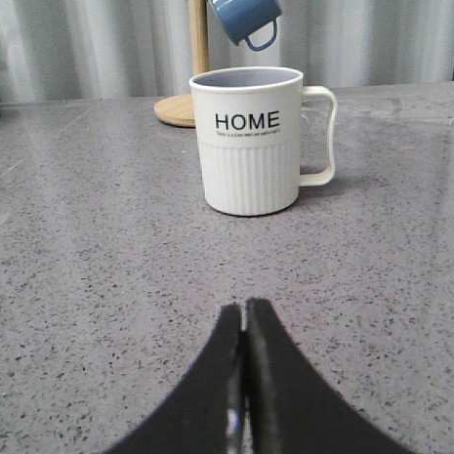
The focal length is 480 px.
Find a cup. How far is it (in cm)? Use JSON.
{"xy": [250, 143], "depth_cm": 33.2}
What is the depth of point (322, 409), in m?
0.070
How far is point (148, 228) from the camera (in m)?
0.349
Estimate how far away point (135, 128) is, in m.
0.592
